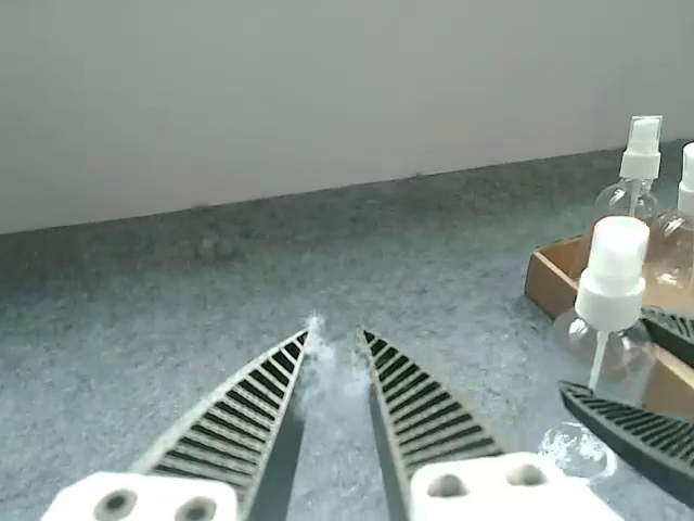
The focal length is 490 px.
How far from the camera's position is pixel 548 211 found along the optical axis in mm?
476

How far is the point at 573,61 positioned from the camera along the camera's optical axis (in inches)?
20.78

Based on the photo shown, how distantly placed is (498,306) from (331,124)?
0.844 feet

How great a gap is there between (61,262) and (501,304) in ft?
1.246

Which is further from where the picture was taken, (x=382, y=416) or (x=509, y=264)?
(x=509, y=264)

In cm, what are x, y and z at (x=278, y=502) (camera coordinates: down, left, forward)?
(4.6, 1.3, 9.5)

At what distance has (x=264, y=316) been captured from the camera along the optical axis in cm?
37.5

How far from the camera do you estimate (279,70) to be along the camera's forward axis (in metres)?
0.459

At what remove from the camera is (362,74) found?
1.578 feet

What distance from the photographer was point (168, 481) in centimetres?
7.6

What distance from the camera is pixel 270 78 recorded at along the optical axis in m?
0.463

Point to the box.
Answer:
(548, 272)

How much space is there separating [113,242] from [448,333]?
319mm

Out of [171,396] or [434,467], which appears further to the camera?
[171,396]

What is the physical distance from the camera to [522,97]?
21.32 inches

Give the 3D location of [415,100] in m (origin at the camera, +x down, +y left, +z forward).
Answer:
(-0.167, -0.072, 0.513)

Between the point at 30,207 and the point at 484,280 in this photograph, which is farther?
the point at 30,207

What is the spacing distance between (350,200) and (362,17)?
16.9 centimetres
